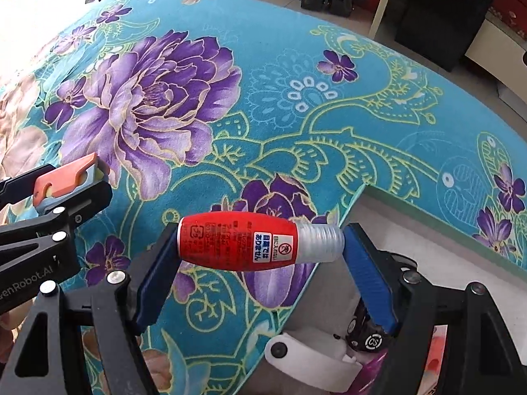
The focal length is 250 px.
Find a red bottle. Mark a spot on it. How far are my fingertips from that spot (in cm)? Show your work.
Where the fingertips would meet: pixel (263, 230), depth ≈ 12.9 cm
Red bottle: pixel (238, 242), depth ≈ 10.3 cm
Forward = object depth - fingertip depth = 10.3 - 12.9 = -2.6 cm
Right of the fingertips ≈ -1.1 cm
Down from the fingertips ≈ -0.2 cm
Straight-line distance = √(forward² + right² + down²) = √((-2.6)² + (-1.1)² + (-0.2)²) = 2.8 cm
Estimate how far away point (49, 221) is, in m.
0.090
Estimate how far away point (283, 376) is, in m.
0.123
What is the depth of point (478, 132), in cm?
20.9
